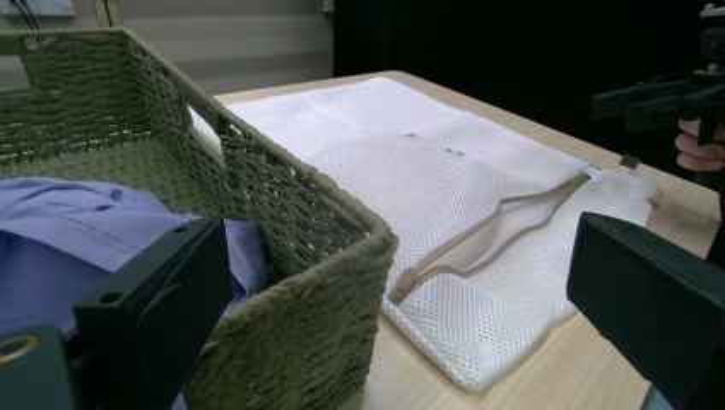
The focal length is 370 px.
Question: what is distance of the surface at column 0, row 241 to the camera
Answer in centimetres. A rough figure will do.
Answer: About 14 centimetres.

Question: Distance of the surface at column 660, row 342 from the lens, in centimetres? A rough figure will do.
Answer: Somewhere near 7 centimetres.

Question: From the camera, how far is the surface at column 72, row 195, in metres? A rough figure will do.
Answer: It's about 0.20 metres away.

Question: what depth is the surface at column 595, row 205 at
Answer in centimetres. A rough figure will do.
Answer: The depth is 40 centimetres.

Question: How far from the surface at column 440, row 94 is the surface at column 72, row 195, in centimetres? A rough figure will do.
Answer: That's roughly 61 centimetres.

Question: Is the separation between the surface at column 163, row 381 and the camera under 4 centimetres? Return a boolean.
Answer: False

